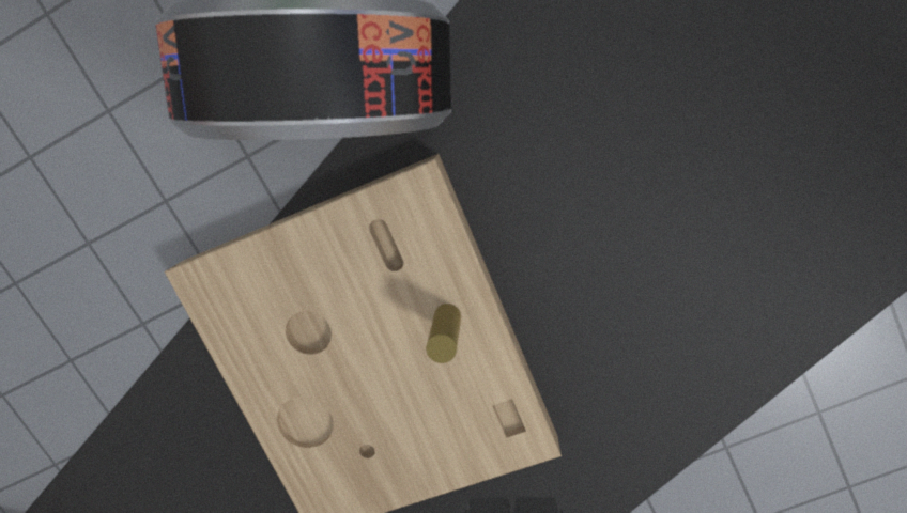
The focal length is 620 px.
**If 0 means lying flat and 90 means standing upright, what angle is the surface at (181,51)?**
33 deg.

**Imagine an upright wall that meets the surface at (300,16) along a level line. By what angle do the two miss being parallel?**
78 deg.

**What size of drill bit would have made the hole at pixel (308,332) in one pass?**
2 centimeters.

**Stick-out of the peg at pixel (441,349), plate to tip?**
3 centimeters.

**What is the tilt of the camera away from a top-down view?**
17 deg.

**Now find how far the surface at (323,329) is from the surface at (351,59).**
13 centimeters.

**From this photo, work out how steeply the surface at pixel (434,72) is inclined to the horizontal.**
68 deg.

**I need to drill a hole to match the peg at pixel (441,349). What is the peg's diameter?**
1 centimeter.

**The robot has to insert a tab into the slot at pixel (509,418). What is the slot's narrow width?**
1 centimeter.

